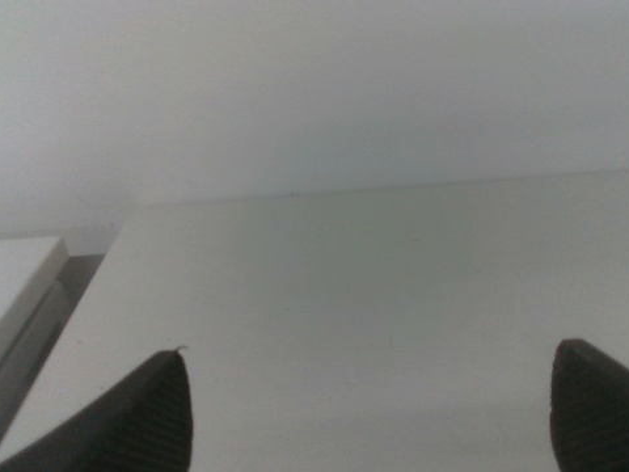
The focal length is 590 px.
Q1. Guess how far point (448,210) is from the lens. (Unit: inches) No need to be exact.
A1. 24 in

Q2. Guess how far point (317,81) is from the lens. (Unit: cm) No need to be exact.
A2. 61 cm

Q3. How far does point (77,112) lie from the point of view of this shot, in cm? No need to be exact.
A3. 62 cm

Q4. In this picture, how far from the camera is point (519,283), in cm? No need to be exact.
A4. 48 cm

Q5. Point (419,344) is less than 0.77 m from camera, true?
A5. yes

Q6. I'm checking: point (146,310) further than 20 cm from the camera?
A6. yes

